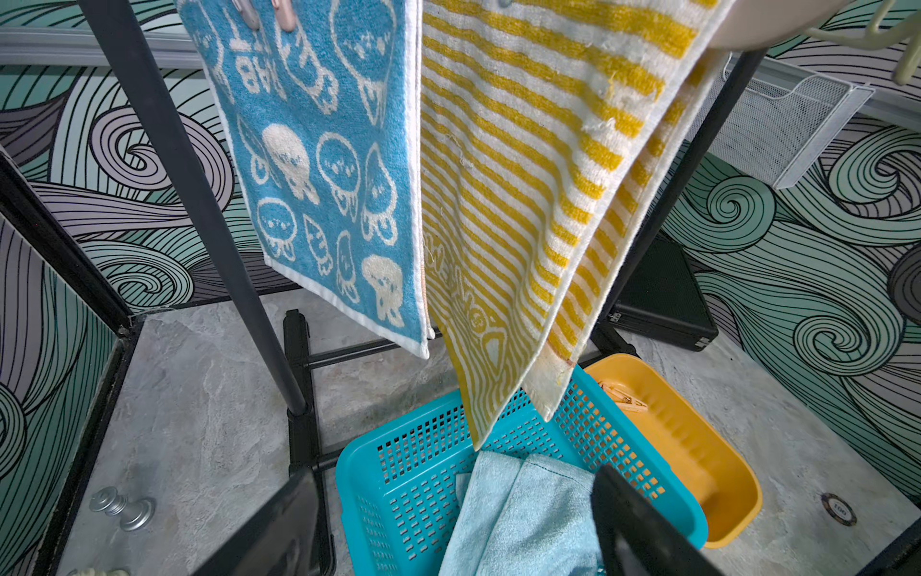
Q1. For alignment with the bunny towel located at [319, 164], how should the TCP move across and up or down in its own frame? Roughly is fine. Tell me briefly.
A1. Move 11 centimeters left and 6 centimeters up.

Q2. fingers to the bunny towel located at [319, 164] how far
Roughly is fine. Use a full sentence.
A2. The bunny towel located at [319, 164] lies roughly 25 centimeters from the fingertips.

